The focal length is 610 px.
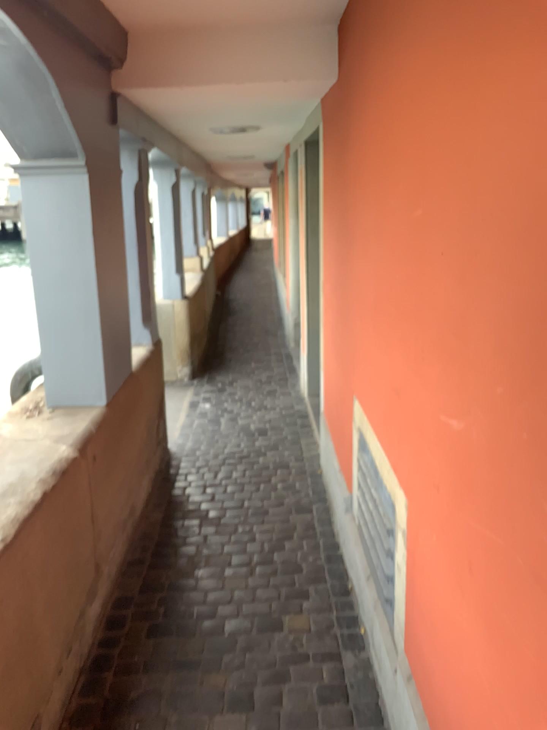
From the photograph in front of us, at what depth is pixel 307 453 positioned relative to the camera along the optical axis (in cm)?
385

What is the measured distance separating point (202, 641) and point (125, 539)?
27.9 inches

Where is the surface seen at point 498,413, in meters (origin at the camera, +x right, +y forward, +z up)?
(0.35, 0.93, -0.09)

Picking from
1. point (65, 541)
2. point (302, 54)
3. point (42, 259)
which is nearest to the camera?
point (65, 541)

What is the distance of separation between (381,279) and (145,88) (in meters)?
1.49

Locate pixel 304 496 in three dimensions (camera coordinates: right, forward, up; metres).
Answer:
(0.17, 3.27, -0.74)

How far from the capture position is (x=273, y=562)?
105 inches

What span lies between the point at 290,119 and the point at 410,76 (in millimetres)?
2580

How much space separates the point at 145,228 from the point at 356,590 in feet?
7.26

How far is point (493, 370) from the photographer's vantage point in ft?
3.13

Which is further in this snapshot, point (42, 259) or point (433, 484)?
point (42, 259)

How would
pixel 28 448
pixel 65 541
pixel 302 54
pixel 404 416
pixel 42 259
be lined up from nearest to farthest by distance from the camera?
pixel 404 416, pixel 65 541, pixel 28 448, pixel 42 259, pixel 302 54

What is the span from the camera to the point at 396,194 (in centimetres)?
162

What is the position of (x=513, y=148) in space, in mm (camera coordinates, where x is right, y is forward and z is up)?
(336, 855, 292)

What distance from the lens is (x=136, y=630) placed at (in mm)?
2250

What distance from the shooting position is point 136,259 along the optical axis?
3387 millimetres

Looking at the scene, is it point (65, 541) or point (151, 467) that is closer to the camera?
point (65, 541)

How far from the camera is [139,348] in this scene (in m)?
3.42

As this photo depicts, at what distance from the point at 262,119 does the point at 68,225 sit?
1908 mm

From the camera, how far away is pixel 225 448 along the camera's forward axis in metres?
4.00

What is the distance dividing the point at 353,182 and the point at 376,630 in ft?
5.22

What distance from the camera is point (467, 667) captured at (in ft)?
3.75

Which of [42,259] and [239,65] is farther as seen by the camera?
[239,65]
